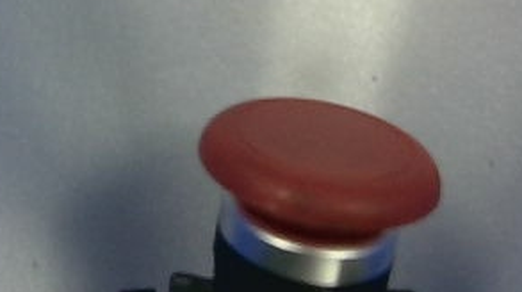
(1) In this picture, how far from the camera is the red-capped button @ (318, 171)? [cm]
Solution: That's 13.2 cm.
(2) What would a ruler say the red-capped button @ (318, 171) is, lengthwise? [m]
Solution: around 0.040 m
